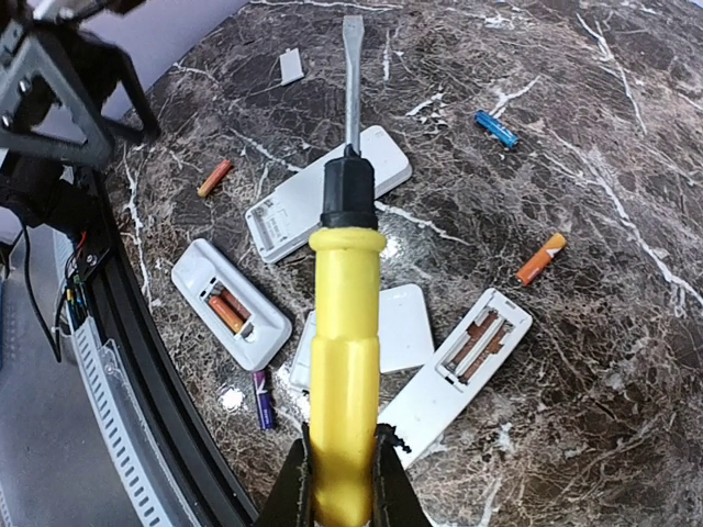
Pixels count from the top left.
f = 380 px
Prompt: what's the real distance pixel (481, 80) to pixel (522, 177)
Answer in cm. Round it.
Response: 11 centimetres

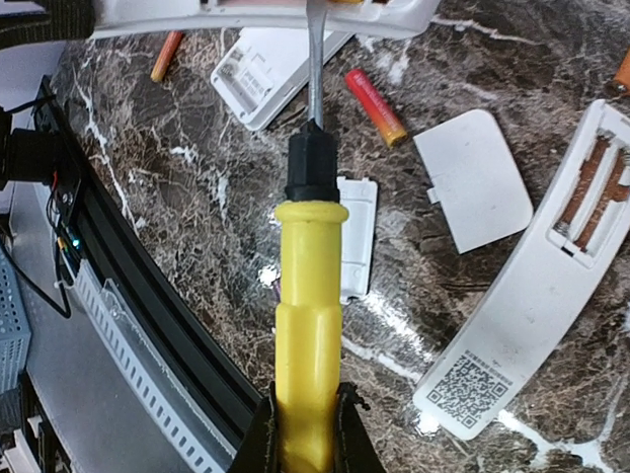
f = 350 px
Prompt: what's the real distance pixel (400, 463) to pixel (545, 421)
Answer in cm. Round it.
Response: 8 centimetres

